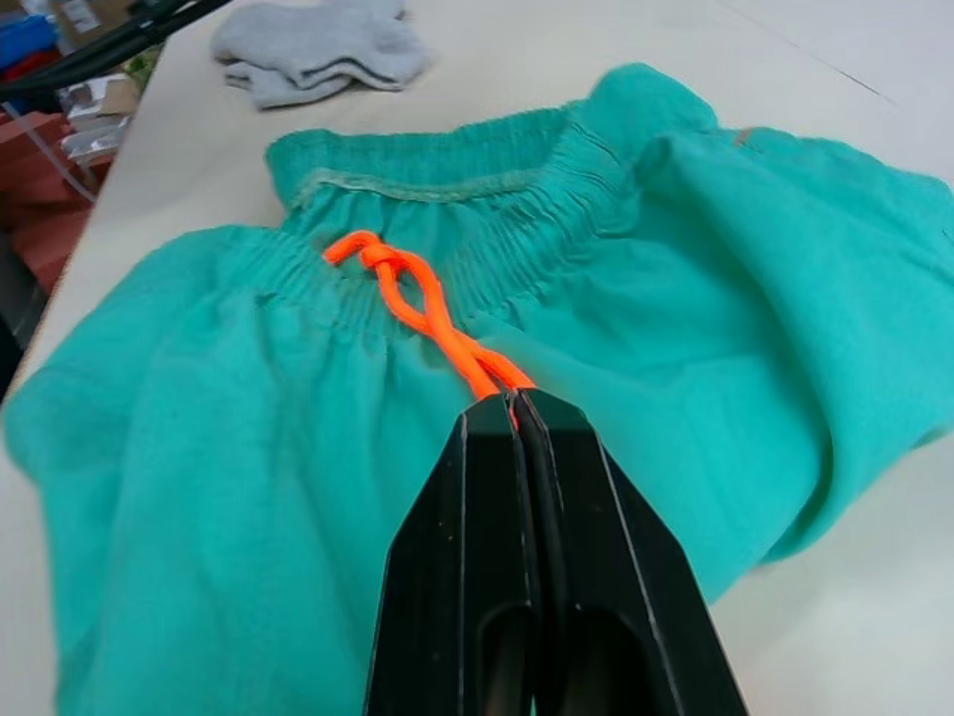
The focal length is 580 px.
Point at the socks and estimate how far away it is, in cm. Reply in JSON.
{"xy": [316, 49], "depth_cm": 36.3}
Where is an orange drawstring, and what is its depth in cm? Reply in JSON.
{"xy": [421, 312], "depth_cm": 18.5}
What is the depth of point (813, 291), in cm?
14.0
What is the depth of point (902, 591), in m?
0.136
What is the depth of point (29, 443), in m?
0.153
